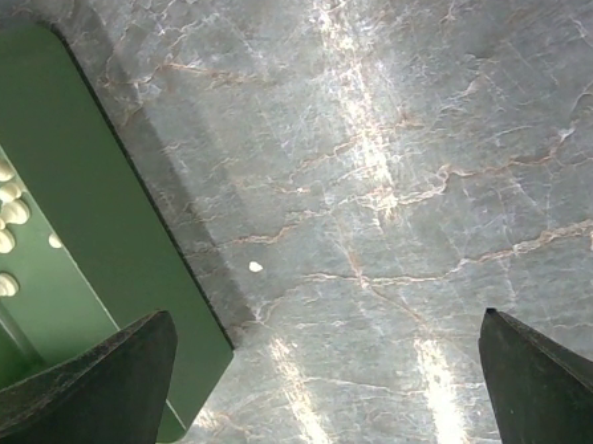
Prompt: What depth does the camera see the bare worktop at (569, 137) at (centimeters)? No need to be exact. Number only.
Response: 20

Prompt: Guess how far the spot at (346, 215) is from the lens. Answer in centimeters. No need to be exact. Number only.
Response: 26

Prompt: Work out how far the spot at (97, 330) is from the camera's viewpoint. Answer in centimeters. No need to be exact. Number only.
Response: 37

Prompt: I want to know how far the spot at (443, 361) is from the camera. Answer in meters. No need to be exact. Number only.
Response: 0.28

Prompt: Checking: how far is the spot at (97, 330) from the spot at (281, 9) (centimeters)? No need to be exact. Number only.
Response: 24

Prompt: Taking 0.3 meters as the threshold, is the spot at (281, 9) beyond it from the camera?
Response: no

